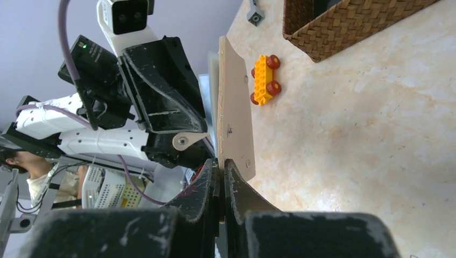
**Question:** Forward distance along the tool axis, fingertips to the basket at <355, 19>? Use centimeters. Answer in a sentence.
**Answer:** In the gripper's forward direction, the gap from the tips to the basket at <355, 19> measures 22.2cm.

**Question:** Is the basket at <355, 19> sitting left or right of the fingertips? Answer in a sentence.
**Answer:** Compared with the jaws, the basket at <355, 19> is off to the right.

